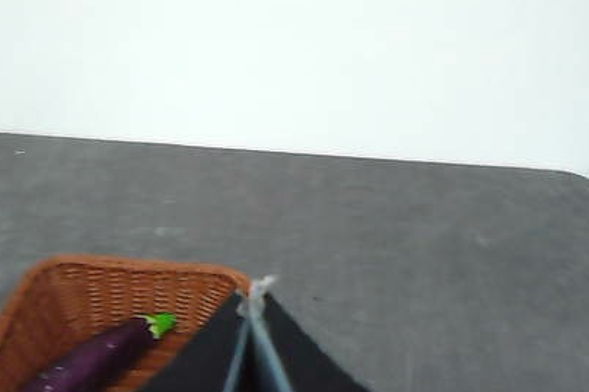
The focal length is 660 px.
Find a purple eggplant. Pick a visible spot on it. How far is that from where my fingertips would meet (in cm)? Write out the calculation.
Where the fingertips would meet: at (257, 305), depth ≈ 13.4 cm
Purple eggplant: at (80, 372), depth ≈ 48.2 cm
Forward = object depth - fingertip depth = 48.2 - 13.4 = 34.8 cm
Right of the fingertips ≈ -12.9 cm
Down from the fingertips ≈ 11.6 cm
Distance = sqrt(forward^2 + right^2 + down^2) = sqrt(34.8^2 + (-12.9)^2 + 11.6^2) = 38.9 cm
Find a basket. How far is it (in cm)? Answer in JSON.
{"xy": [59, 303], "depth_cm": 56.0}
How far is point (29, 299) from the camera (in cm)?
52.8
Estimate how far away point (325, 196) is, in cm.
78.4
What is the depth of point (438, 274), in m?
0.675
